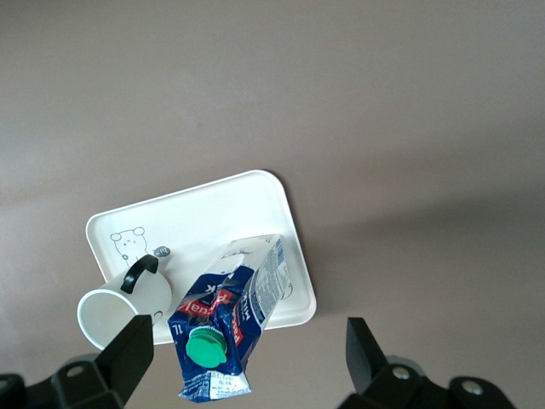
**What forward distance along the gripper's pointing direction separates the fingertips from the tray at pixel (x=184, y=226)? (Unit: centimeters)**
Estimated 29.4 centimeters.

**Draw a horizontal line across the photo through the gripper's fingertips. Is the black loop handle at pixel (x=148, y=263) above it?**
Yes.

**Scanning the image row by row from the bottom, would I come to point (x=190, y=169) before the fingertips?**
No.

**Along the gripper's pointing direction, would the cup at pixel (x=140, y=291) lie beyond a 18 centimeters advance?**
yes

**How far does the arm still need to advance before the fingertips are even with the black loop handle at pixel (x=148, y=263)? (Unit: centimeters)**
Around 26.5 centimeters to go.

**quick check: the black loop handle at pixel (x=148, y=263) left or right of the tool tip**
Going by the photo, left.

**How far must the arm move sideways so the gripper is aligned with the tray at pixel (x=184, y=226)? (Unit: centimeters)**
11.1 centimeters to the left.

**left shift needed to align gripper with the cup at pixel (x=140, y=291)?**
yes

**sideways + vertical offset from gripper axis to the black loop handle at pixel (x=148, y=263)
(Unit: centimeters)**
Shift 15.2 centimeters to the left and 4.7 centimeters down.

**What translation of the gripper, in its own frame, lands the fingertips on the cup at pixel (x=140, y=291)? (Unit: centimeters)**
Using the gripper's own axes, the move from the fingertips to the cup at pixel (x=140, y=291) is 16.0 centimeters to the left, 8.1 centimeters down and 25.5 centimeters forward.

